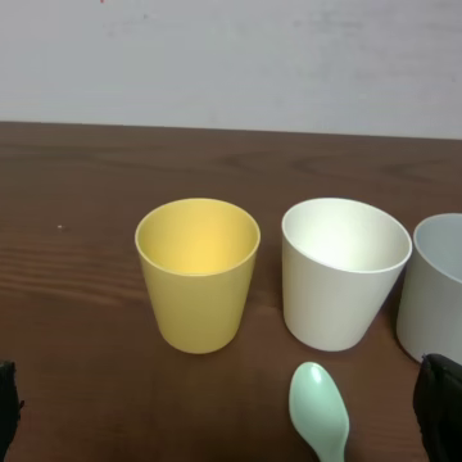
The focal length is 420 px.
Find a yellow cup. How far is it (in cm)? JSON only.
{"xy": [198, 232], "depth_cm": 29.3}
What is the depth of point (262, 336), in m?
0.294
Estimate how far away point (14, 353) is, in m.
0.282
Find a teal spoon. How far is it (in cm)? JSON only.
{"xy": [317, 410], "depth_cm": 23.9}
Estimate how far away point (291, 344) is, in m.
0.289
